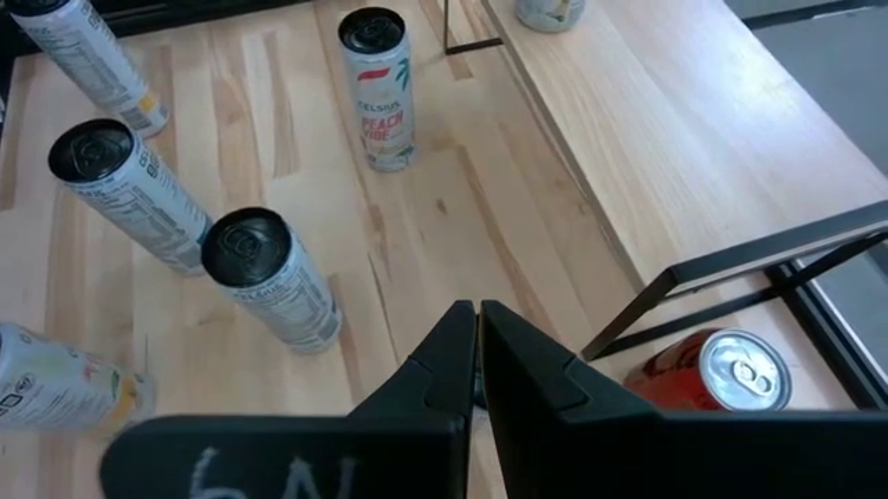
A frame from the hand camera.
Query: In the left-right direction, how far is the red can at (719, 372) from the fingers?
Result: Right: 16 cm
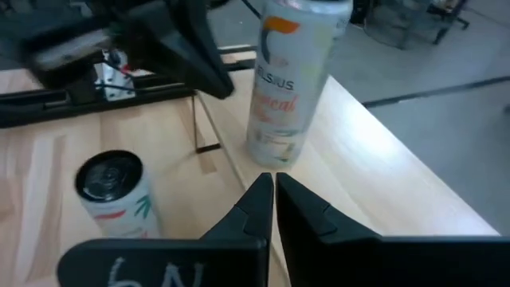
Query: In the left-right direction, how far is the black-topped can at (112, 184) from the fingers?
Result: Left: 13 cm
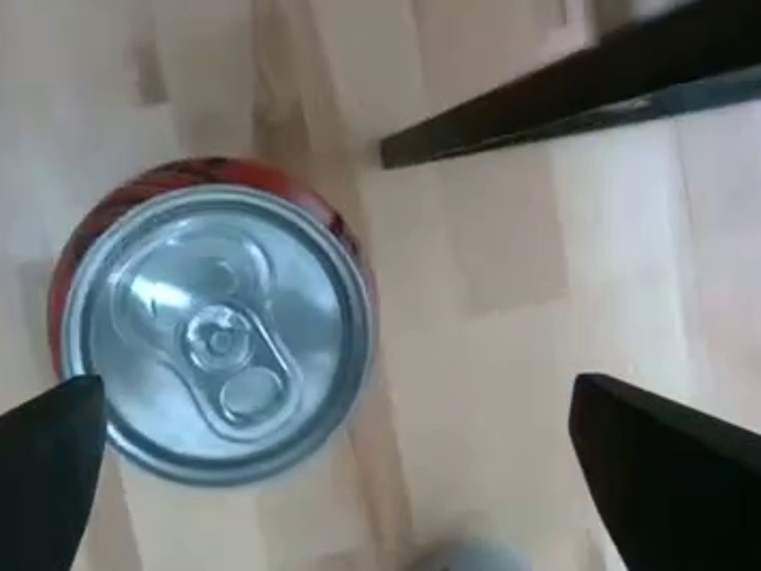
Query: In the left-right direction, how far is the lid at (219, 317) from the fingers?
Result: Left: 2 cm
